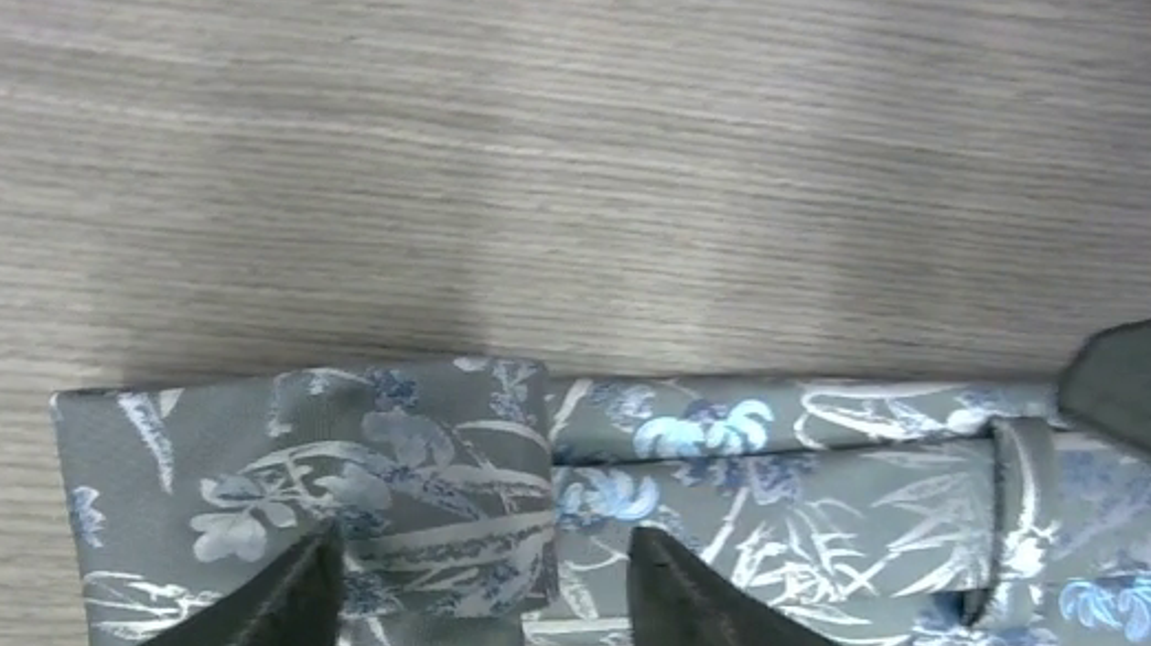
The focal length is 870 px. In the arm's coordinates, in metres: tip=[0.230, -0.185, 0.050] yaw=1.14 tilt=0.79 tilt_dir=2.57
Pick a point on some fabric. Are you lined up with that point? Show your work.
Fabric: at (911, 517)
Going straight down, the gripper lands at: (494, 549)
Gap right in the image: about 0.093 m
Gap up in the image: about 0.000 m
Image right, in the arm's axes = (cos(yaw), sin(yaw)) = (cos(1.14), sin(1.14)) = (0.418, 0.909)
Image up, in the arm's axes = (-sin(yaw), cos(yaw)) = (-0.909, 0.418)
Move = gap right * image right + gap up * image up = 0.093 * (0.418, 0.909) + 0.000 * (-0.909, 0.418) = (0.039, 0.085) m
Goal = tip + move = (0.230, -0.185) + (0.039, 0.085) = (0.269, -0.100) m
Distance to move = sqrt(0.039^2 + 0.085^2) = 0.094 m
Lined up (within 0.02 m)? 0.094 >= 0.02, so no
